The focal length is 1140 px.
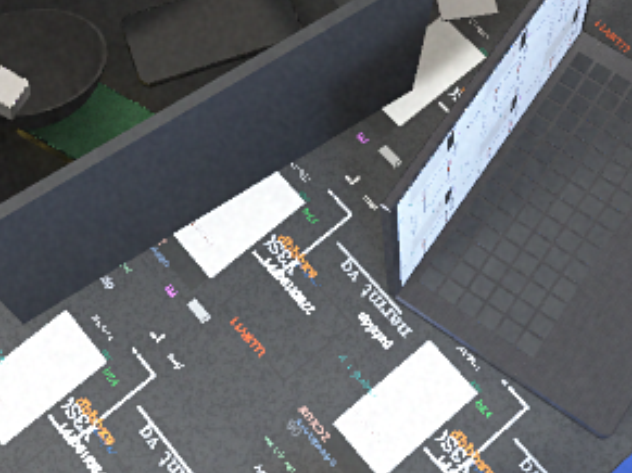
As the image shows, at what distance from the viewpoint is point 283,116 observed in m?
0.899

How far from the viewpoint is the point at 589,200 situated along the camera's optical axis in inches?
38.90

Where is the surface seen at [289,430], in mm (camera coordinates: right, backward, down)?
(-21, -938, 157)

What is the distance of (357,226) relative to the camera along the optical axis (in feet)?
3.252

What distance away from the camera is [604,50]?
3.387ft

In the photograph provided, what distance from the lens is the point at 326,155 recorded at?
3.316 feet

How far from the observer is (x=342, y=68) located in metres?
0.884

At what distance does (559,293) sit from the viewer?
37.90 inches

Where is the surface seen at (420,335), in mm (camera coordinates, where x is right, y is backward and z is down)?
(87, -963, 82)

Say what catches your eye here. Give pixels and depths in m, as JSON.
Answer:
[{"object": "block", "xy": [5, 92], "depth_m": 0.873}, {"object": "bowl", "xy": [38, 57], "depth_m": 0.993}, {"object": "laptop", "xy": [570, 205], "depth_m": 0.988}]

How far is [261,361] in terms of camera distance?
95.5 centimetres
